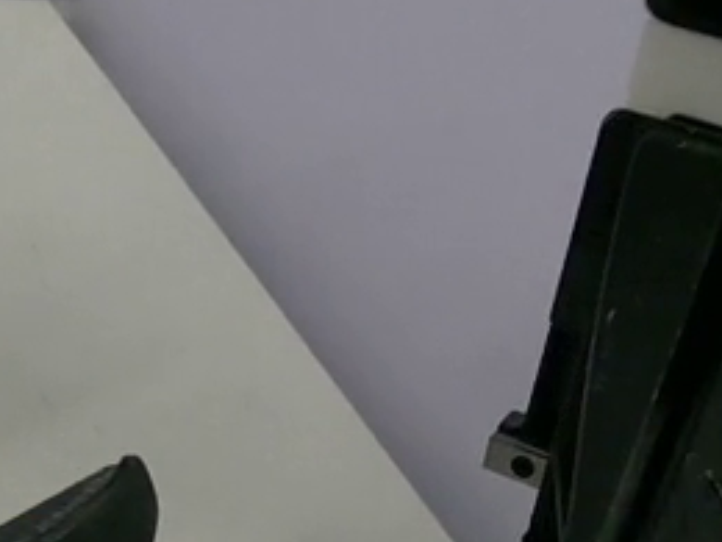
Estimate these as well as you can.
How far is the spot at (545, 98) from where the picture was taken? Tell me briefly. The spot at (545, 98) has a depth from the camera of 844 millimeters.
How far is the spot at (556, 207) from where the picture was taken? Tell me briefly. The spot at (556, 207) has a depth from the camera of 855 millimeters.
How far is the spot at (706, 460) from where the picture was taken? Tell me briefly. The spot at (706, 460) has a depth from the camera of 198 millimeters.
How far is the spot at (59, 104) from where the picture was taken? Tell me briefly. The spot at (59, 104) has a depth from the camera of 842 millimeters.
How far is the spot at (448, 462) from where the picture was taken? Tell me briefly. The spot at (448, 462) has a depth from the camera of 927 millimeters.
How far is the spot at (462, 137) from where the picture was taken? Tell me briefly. The spot at (462, 137) has a depth from the camera of 873 millimeters.
